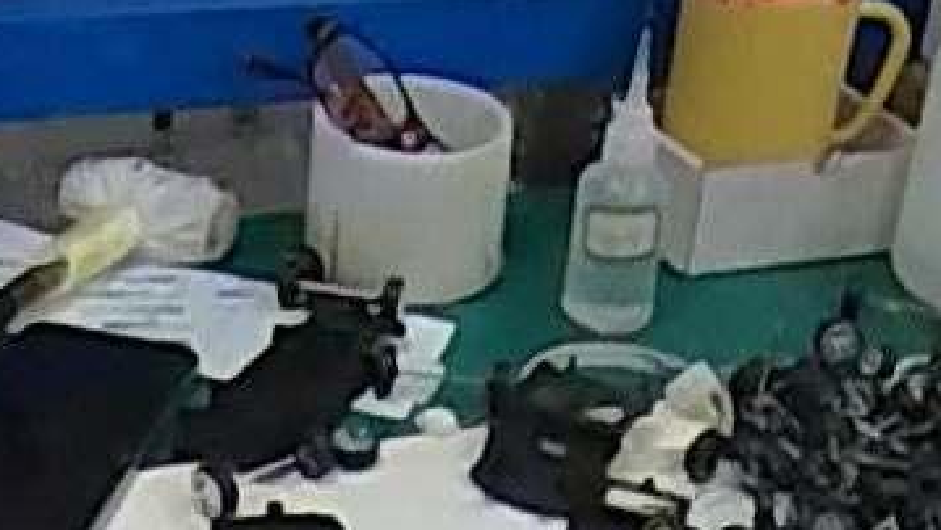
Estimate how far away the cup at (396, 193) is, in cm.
81.9
